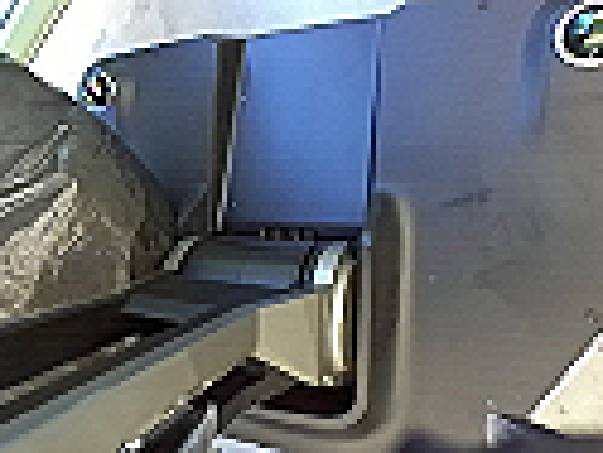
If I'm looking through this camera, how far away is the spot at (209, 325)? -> About 8.8 in from the camera.
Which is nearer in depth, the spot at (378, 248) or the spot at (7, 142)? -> The spot at (7, 142) is the nearer one.
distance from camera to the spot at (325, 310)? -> The depth is 13.6 in.
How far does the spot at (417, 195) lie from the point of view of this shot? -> The depth is 16.0 in.
